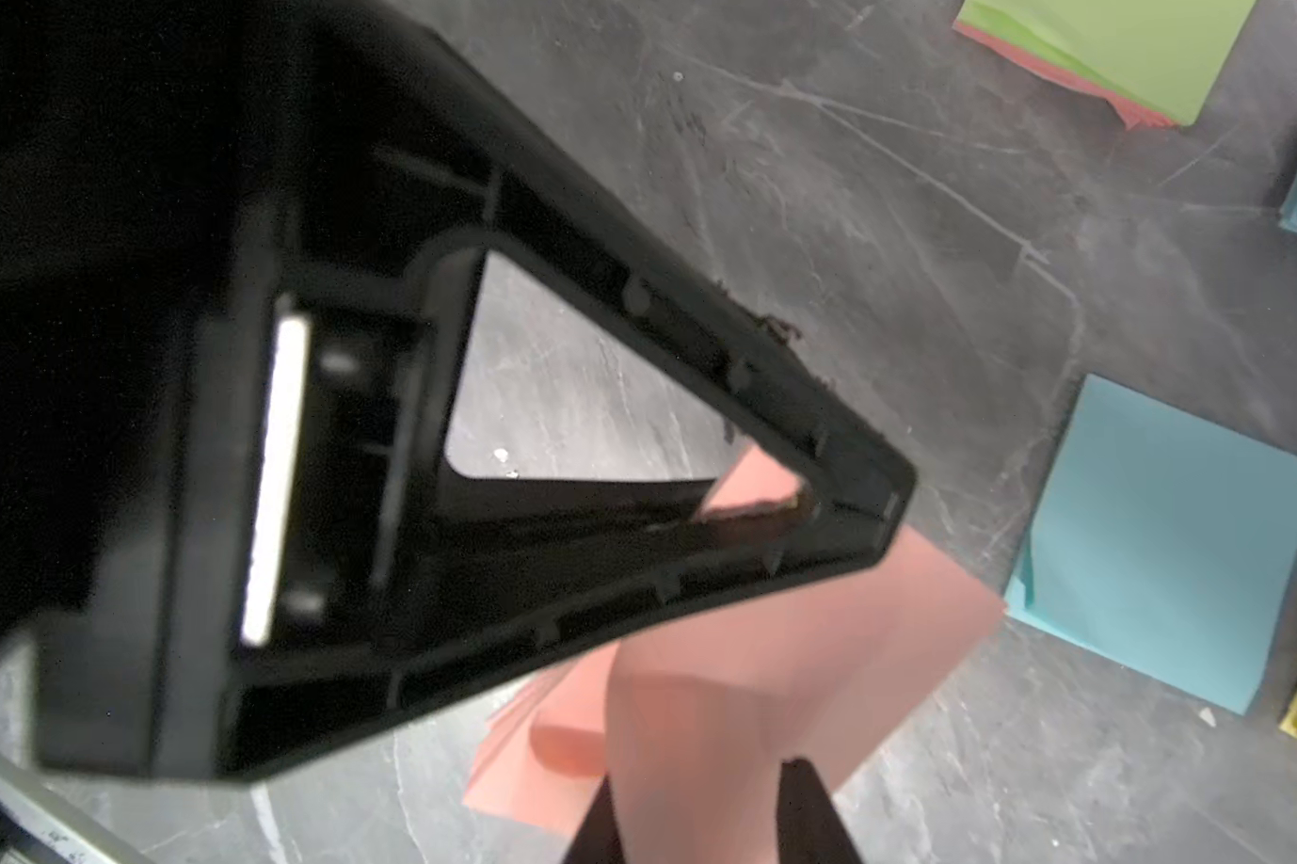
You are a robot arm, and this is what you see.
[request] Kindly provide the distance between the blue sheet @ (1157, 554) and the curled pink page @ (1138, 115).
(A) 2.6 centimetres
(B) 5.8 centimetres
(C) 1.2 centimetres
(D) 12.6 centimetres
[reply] (D)
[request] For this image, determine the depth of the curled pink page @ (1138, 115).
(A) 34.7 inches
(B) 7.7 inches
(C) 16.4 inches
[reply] (B)
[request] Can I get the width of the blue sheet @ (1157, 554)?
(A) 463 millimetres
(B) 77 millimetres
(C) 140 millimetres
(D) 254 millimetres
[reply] (B)
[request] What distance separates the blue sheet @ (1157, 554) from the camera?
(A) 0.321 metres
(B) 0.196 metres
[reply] (B)
